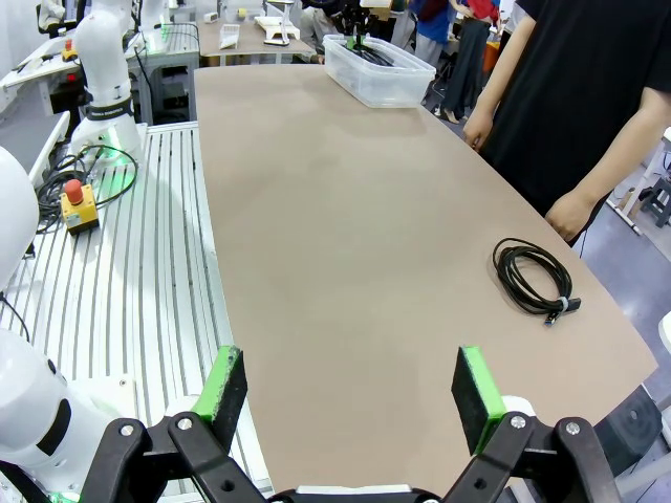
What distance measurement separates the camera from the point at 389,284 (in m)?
0.49

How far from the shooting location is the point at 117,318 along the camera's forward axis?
1.793 ft

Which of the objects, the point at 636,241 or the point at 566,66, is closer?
the point at 566,66

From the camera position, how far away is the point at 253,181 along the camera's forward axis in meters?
0.60

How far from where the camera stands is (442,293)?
0.49 m

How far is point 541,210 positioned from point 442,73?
134.72 inches

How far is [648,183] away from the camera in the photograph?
2.43 m

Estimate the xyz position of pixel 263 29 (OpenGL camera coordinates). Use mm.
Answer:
(-466, 1478, -2081)

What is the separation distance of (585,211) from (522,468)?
84.2 cm

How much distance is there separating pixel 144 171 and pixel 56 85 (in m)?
1.90

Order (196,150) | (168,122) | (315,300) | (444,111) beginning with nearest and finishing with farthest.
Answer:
(315,300)
(196,150)
(168,122)
(444,111)

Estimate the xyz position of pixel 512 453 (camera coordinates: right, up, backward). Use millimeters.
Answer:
(42, -46, -76)

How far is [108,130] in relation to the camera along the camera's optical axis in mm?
787

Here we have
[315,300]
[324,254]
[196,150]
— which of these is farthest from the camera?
[196,150]

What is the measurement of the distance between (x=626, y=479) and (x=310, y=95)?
1.29 m

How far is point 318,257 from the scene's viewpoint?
0.50 metres

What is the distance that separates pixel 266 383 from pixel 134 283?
379 mm

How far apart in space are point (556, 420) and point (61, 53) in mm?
2571

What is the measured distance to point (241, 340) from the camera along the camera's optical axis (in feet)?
1.31

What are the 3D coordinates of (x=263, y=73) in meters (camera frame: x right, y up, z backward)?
(-0.212, 0.545, -0.997)

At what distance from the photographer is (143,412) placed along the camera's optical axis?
448 mm

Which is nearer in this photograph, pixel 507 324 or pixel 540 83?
pixel 507 324
